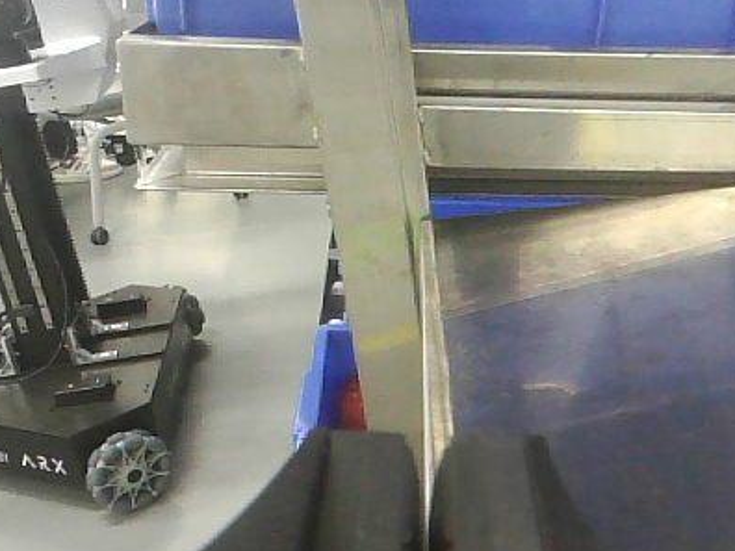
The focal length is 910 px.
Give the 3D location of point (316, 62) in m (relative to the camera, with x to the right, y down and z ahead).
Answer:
(-0.030, -0.128, 0.553)

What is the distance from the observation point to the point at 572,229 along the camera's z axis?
0.56 m

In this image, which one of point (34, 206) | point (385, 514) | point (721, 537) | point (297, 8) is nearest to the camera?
point (385, 514)

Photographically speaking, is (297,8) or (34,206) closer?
(297,8)

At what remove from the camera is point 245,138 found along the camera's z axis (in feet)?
2.04

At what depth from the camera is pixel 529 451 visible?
0.336ft

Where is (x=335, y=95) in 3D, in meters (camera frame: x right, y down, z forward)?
(-0.020, -0.110, 0.561)

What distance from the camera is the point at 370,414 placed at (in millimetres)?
625

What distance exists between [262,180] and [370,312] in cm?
11.7

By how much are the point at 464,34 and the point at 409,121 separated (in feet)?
0.38

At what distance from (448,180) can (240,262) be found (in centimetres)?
193.4

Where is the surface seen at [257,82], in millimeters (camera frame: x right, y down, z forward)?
(-72, -127, 605)

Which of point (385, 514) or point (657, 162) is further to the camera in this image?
point (657, 162)

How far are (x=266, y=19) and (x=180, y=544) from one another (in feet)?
3.45

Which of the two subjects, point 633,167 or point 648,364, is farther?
point 633,167

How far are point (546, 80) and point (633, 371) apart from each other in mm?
269

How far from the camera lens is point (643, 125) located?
57.8cm

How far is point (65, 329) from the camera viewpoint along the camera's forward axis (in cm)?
178.9

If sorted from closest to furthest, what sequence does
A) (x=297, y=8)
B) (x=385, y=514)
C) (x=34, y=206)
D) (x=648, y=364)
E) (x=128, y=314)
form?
(x=385, y=514)
(x=648, y=364)
(x=297, y=8)
(x=34, y=206)
(x=128, y=314)

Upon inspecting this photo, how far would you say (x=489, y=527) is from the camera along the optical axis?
0.09 meters

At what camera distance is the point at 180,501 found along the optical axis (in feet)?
5.11

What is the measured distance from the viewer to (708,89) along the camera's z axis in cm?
60.1

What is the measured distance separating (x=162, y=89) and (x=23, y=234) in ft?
3.88
